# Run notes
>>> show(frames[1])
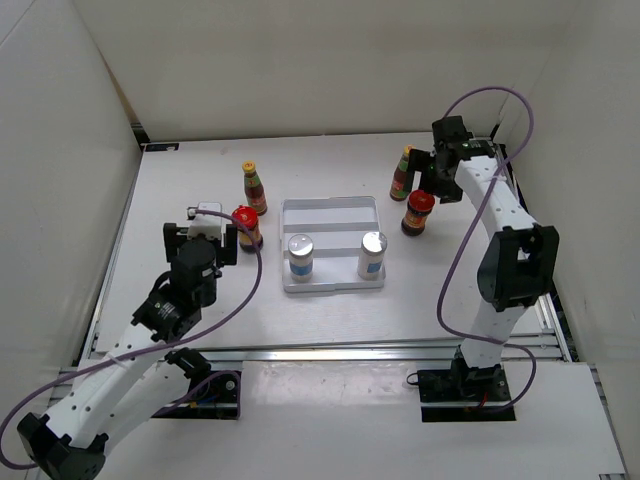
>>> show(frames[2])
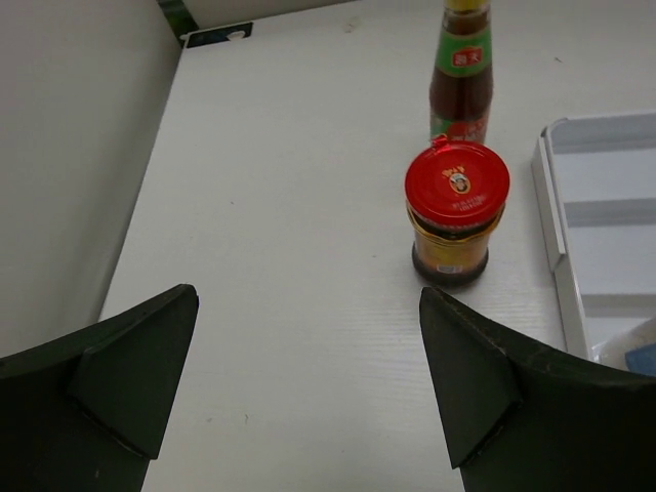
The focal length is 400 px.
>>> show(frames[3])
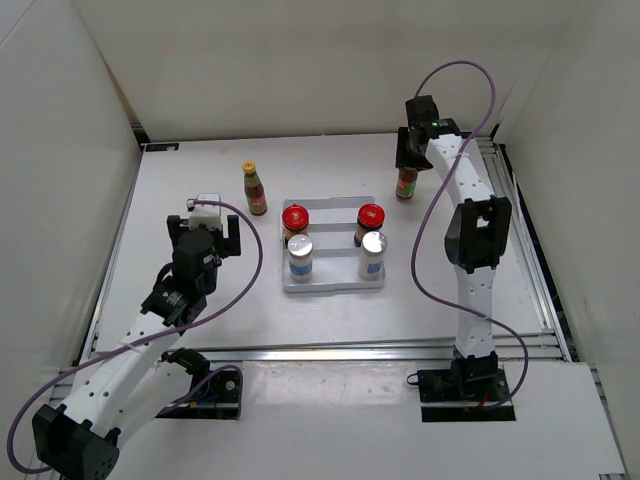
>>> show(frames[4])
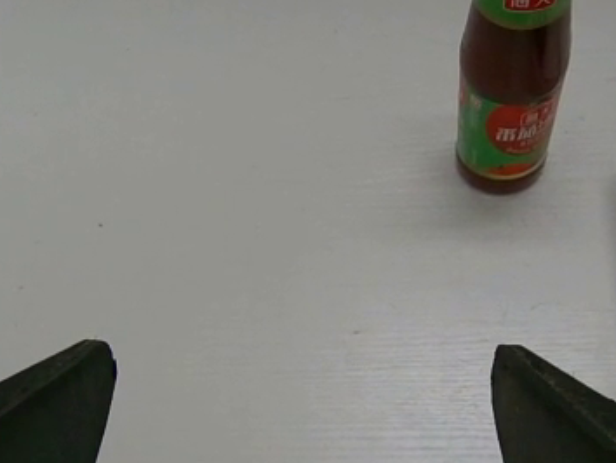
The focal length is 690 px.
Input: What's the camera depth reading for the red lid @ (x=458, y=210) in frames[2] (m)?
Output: 0.252 m
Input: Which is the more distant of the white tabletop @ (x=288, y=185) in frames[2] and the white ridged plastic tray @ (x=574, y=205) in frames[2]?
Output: the white tabletop
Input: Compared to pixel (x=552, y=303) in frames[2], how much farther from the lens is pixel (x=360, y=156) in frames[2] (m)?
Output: 0.115 m
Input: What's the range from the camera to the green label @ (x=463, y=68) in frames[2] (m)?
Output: 0.302 m
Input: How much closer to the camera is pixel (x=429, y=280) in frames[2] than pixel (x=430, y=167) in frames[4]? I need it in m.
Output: 0.062 m
